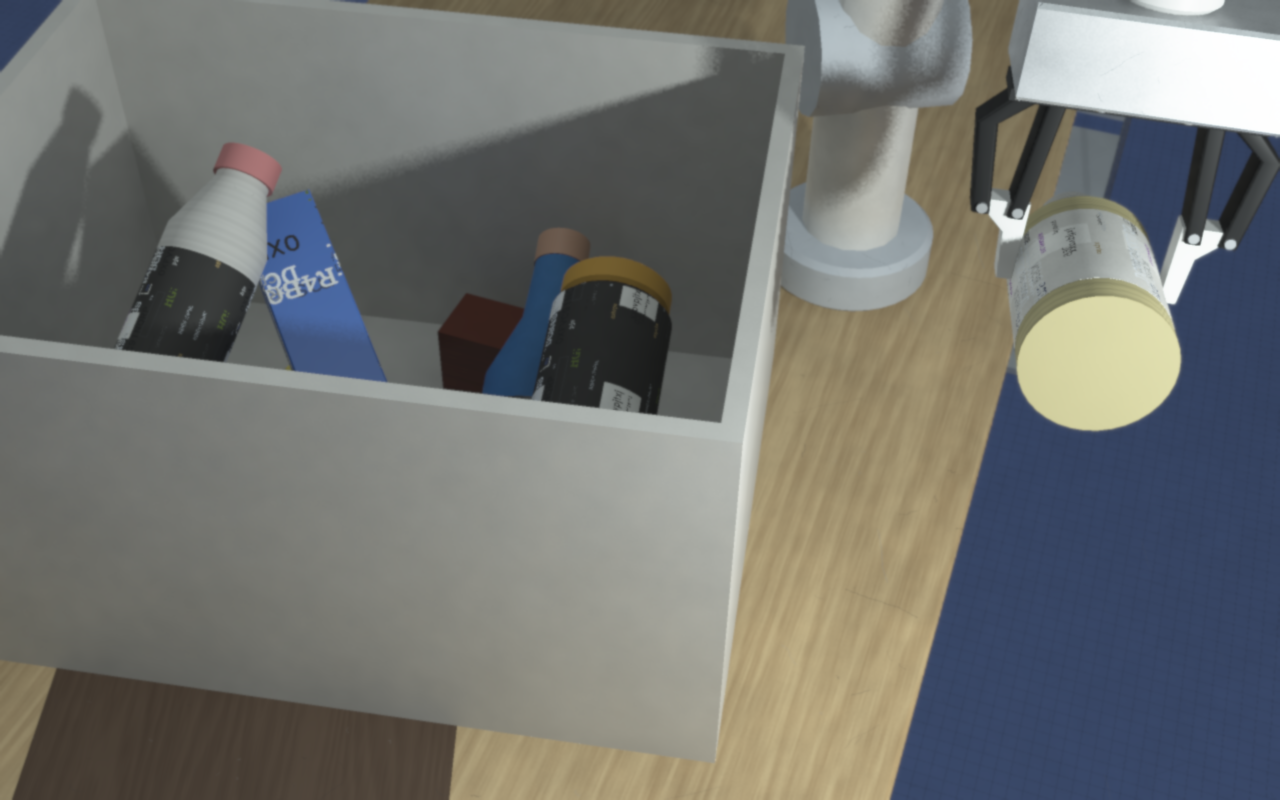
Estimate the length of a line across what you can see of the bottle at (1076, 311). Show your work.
Actual size ~ 6.0 cm
Endpoints: (1011, 320), (1165, 300)
Size in the image = sqrt((1165 - 1011)**2 + (320 - 300)**2) = 155 px
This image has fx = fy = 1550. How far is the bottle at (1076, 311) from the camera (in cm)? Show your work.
Distance from the camera = focal length * actual size / size in the image = 1550 * 6.0 / 155 = 60.0 cm
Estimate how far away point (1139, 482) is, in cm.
213.2
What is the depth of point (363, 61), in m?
0.856
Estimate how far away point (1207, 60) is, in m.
0.587
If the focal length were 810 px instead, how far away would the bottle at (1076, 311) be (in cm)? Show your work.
Distance from the camera = focal length * actual size / size in the image = 810 * 6.0 / 155 = 31.4 cm
